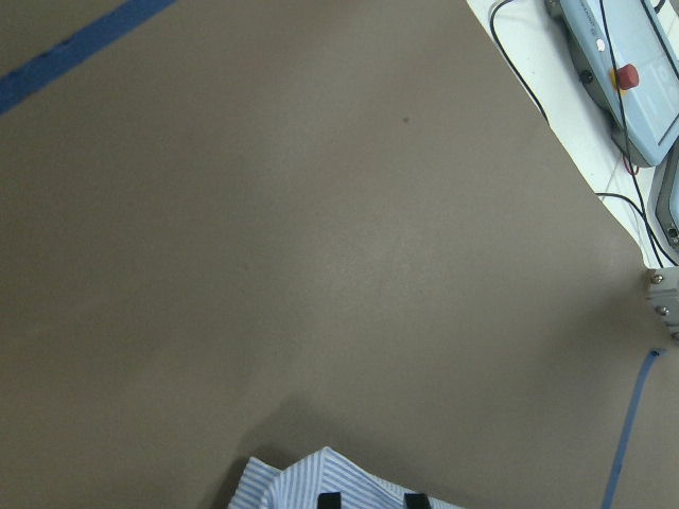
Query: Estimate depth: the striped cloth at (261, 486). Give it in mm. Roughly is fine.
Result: 197 mm
